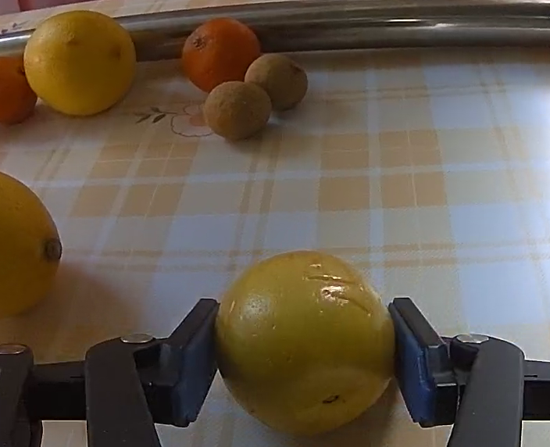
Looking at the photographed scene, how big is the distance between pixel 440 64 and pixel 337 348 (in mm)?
210

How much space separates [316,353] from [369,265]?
85 millimetres

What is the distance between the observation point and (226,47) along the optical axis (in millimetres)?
269

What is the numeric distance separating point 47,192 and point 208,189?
3.10 inches

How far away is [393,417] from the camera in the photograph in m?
0.156

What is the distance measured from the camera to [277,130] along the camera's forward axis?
26.2 centimetres

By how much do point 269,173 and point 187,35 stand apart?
115 millimetres

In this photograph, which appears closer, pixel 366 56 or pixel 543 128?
pixel 543 128

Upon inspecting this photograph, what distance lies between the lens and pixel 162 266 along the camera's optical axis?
0.692 ft

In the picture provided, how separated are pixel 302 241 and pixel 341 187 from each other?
0.103ft

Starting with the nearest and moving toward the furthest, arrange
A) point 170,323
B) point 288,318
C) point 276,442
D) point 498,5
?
point 288,318, point 276,442, point 170,323, point 498,5

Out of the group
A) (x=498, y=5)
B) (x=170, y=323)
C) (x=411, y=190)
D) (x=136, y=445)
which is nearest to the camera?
(x=136, y=445)

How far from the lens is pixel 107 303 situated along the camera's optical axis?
20.2 cm

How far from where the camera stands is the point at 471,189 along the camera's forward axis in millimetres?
216

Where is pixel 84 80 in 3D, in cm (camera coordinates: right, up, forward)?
(-9.3, 6.8, 26.8)

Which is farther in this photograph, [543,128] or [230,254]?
[543,128]

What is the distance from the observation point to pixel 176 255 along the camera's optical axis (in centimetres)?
21.4

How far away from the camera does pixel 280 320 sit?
0.120 metres

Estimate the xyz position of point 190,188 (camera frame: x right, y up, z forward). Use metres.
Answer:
(-0.035, 0.014, 0.241)

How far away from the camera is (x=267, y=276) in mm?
128

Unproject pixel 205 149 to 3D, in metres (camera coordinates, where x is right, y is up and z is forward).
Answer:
(-0.031, 0.033, 0.258)

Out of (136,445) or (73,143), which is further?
(73,143)

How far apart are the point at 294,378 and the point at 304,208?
0.112 metres
